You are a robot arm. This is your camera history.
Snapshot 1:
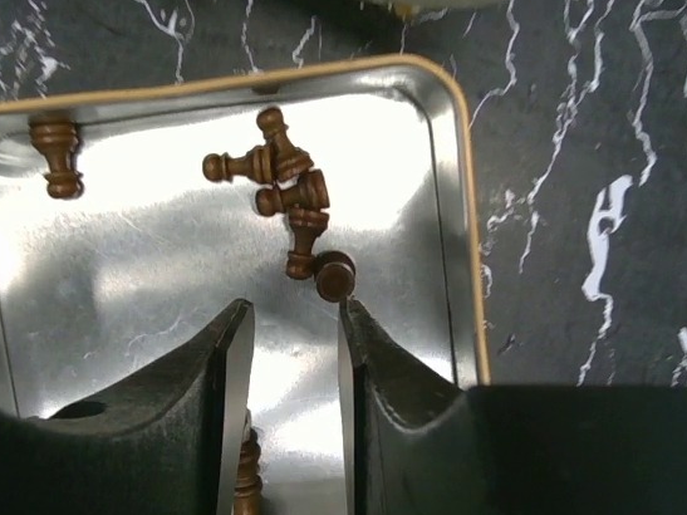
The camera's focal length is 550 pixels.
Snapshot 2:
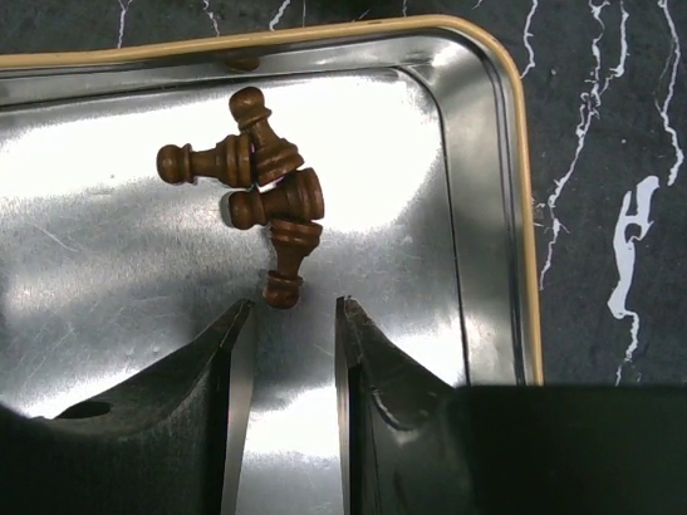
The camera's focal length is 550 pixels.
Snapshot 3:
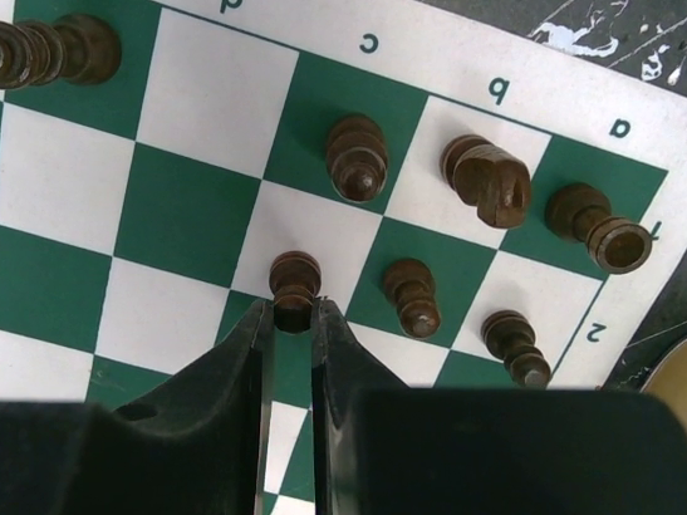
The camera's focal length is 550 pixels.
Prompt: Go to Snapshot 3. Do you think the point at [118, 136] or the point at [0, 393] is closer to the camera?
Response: The point at [118, 136]

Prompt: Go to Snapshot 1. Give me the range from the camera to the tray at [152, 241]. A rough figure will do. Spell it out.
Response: Twenty-two centimetres

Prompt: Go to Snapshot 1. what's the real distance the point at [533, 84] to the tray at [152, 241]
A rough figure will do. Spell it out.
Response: Seventeen centimetres

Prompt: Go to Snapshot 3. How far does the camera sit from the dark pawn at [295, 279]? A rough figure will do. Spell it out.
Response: Sixteen centimetres

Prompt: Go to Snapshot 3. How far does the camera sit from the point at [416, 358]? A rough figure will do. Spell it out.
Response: Eighteen centimetres

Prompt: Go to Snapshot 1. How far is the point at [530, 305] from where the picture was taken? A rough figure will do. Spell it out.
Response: Twenty-three centimetres

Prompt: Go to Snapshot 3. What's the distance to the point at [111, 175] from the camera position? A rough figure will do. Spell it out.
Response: Fifteen centimetres

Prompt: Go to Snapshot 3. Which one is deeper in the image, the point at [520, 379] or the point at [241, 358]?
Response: The point at [520, 379]

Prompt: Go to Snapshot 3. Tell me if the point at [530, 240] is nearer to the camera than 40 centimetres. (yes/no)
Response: Yes

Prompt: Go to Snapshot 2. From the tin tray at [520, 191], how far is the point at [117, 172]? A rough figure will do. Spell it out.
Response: Eleven centimetres

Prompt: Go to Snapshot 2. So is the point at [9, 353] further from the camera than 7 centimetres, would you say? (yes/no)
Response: Yes

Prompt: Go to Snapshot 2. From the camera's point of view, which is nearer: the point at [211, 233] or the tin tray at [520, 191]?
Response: The tin tray at [520, 191]

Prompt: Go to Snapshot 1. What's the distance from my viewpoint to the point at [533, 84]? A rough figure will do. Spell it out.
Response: Twenty-two centimetres

